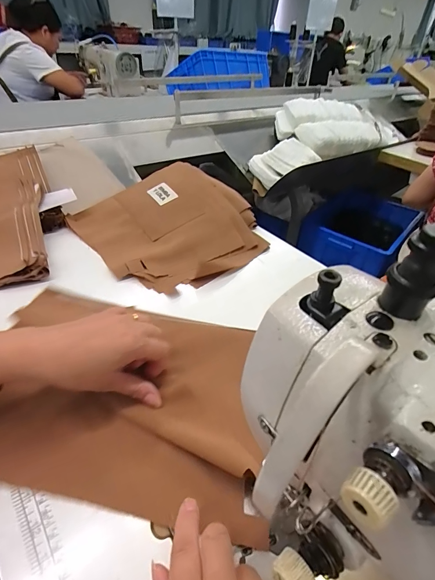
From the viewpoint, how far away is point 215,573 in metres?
0.199

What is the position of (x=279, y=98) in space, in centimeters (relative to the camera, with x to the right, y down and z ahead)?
(25.0, -77.3, 131.1)

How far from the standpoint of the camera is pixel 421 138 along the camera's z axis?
4.179 feet

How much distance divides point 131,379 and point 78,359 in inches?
2.32

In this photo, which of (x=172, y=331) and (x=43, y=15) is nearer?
(x=172, y=331)

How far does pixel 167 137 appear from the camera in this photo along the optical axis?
40.97 inches

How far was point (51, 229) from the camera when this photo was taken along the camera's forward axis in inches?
23.56

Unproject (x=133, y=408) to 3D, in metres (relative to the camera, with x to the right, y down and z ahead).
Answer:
(-0.087, 0.122, 0.336)

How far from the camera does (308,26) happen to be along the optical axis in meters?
2.103

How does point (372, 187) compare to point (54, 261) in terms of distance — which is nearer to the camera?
point (54, 261)

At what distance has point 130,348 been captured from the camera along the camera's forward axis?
0.316 metres

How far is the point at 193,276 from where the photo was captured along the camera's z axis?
1.684 ft

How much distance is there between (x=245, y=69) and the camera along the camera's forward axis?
5.318 feet

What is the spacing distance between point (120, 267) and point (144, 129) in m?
0.691

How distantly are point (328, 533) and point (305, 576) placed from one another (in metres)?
0.022

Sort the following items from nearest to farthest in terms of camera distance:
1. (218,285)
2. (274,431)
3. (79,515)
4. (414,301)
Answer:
(414,301) → (274,431) → (79,515) → (218,285)

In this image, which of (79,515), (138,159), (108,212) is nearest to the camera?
(79,515)

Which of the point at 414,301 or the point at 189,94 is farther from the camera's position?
the point at 189,94

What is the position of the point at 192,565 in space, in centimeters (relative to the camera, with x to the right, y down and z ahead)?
(-1.6, 17.4, 20.6)

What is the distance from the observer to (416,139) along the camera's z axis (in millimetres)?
1297

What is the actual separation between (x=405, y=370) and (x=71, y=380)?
280 mm

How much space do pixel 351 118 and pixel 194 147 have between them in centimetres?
60.8

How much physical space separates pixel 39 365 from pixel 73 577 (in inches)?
6.41
